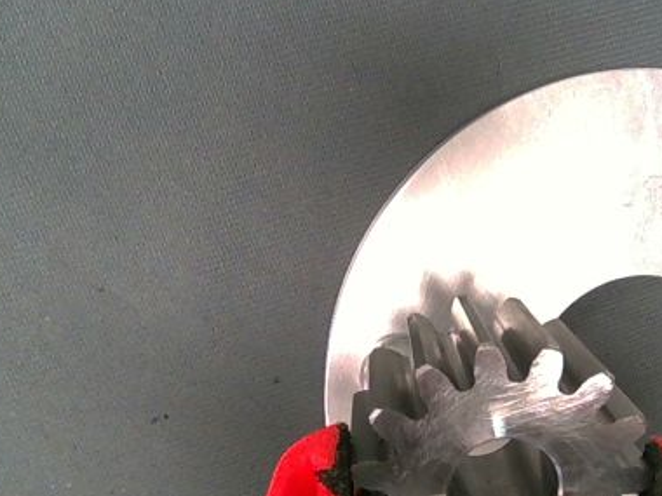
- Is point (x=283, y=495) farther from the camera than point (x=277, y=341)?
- Nope.
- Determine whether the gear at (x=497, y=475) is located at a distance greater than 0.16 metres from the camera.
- Nope.
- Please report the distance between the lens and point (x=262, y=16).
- 0.133 metres.
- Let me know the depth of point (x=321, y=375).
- 0.142 metres.
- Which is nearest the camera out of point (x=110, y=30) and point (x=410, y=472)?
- Point (x=410, y=472).
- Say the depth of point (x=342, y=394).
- 0.136 metres.
